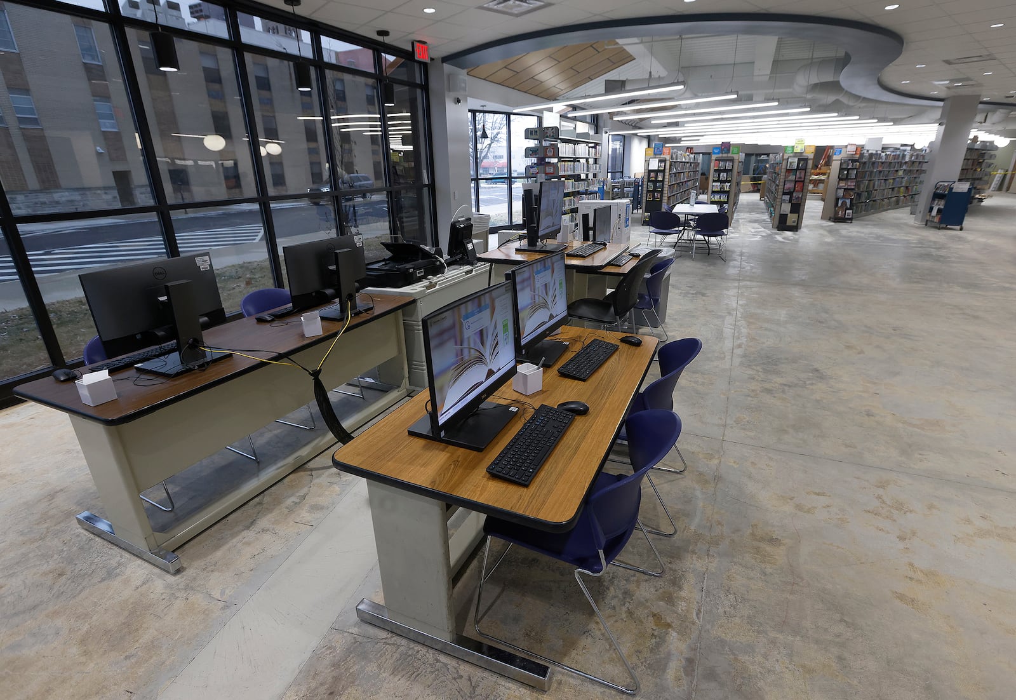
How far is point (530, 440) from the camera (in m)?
1.747
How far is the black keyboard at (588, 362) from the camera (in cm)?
248.0
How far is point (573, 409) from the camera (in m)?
2.008
